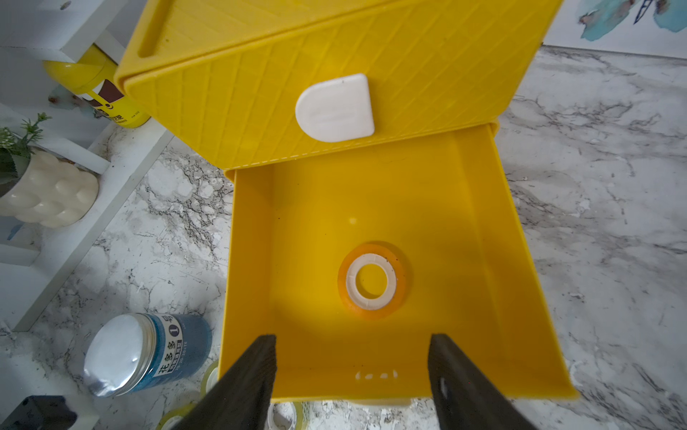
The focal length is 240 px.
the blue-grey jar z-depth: 0.213 m
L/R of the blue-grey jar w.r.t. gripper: Left
